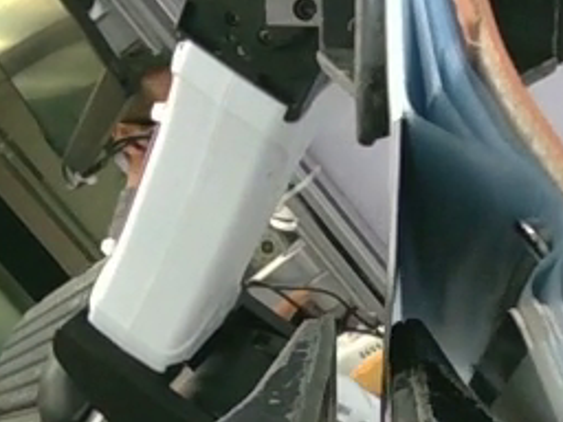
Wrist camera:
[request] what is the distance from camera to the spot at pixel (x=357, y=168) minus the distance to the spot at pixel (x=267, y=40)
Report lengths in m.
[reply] ~0.429 m
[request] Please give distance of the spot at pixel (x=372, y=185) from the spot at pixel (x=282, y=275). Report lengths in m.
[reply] ~0.114 m
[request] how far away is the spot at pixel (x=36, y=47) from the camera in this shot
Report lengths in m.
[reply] ~0.744 m
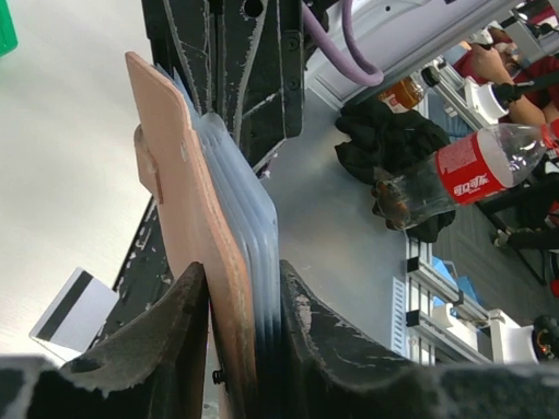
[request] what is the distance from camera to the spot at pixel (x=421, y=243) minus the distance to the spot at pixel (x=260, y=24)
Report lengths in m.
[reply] ~0.792 m
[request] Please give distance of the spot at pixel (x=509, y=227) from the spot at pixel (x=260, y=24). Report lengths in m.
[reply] ~4.256 m
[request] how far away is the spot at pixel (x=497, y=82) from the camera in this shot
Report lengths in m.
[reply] ~1.522 m
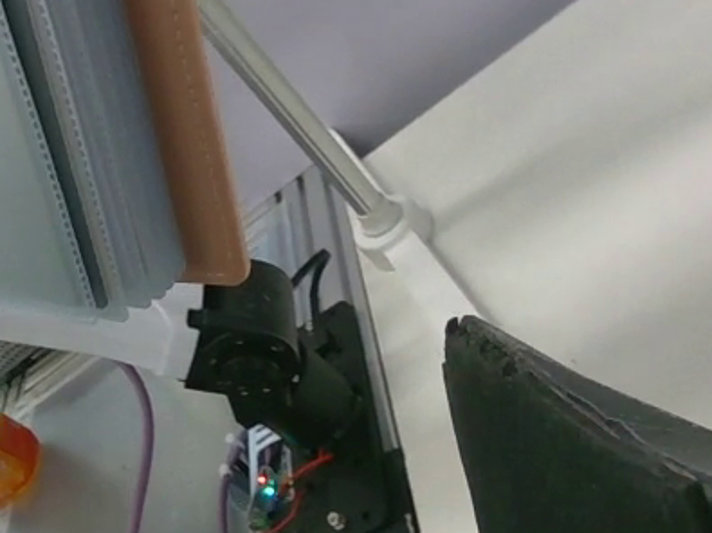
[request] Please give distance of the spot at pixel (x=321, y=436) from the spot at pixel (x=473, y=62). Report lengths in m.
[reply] ~0.395 m
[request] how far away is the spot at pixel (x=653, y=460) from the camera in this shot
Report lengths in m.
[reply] ~0.087 m
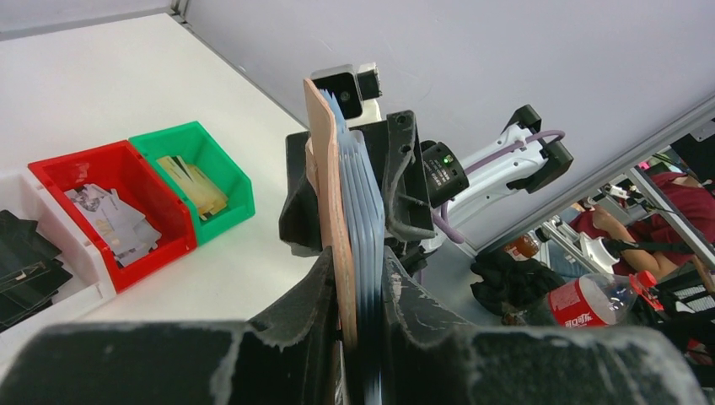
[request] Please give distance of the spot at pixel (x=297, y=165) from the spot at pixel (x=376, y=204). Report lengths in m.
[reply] ~0.162 m
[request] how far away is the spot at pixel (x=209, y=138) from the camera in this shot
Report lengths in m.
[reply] ~0.610 m
